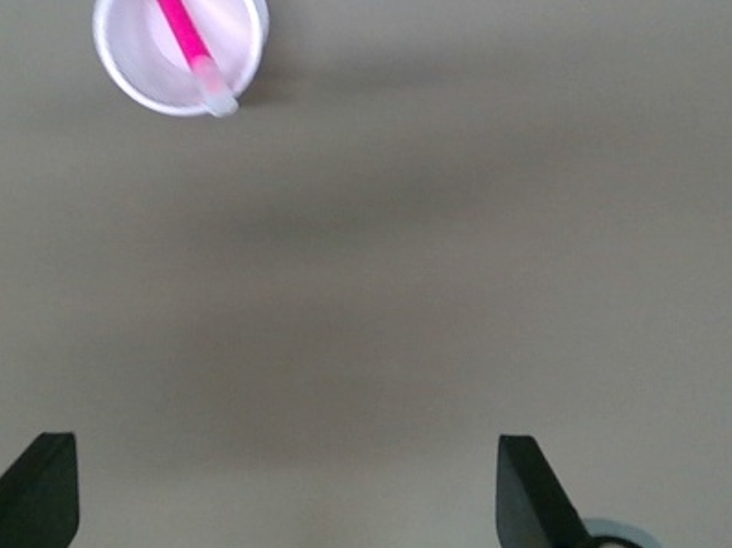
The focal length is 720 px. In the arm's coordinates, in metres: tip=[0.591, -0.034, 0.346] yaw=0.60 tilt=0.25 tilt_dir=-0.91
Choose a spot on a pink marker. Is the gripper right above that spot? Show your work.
Pink marker: pixel (216, 92)
Going straight down, the gripper lands at: (310, 103)
Offset right in the picture ≈ -0.050 m
Offset up in the picture ≈ 0.029 m
Picture right, in the arm's axes = (cos(yaw), sin(yaw)) = (cos(0.60), sin(0.60)) = (0.825, 0.565)
Picture up, in the arm's axes = (-sin(yaw), cos(yaw)) = (-0.565, 0.825)
Move = offset right * picture right + offset up * picture up = -0.050 * (0.825, 0.565) + 0.029 * (-0.565, 0.825) = (-0.058, -0.004) m
New position = tip + move = (0.591, -0.034) + (-0.058, -0.004) = (0.533, -0.038) m
Distance to move = sqrt((-0.058)^2 + (-0.004)^2) = 0.058 m
Lined up (within 0.02 m)? 0.058 >= 0.02, so no
